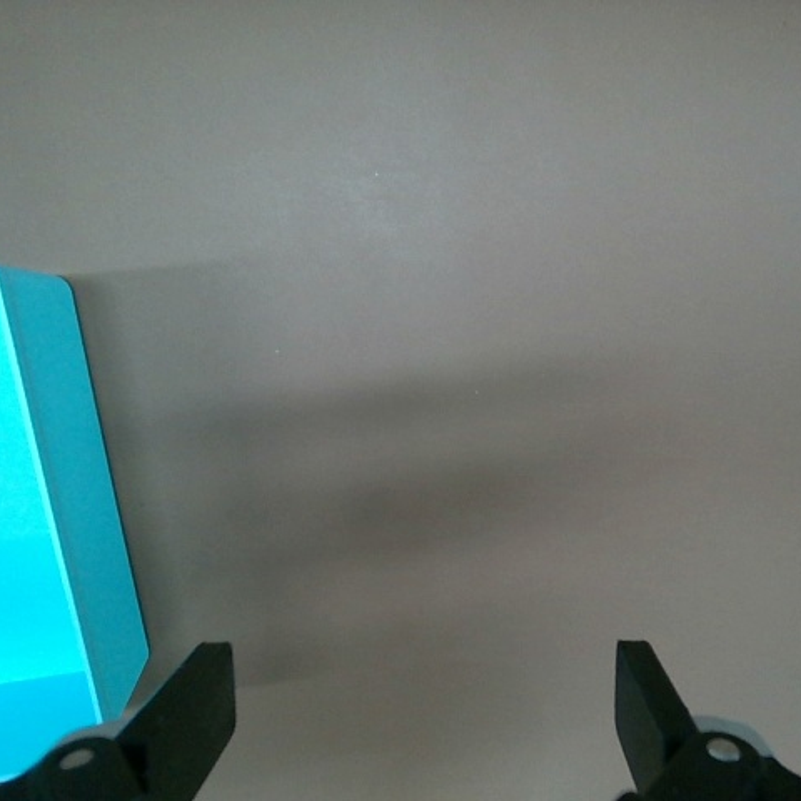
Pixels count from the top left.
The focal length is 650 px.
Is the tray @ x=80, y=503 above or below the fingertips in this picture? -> above
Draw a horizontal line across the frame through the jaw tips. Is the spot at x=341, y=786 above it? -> no
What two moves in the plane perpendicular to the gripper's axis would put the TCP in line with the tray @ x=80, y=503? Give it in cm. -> 24.3 cm left and 2.2 cm down
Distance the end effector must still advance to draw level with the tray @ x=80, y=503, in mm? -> 253 mm
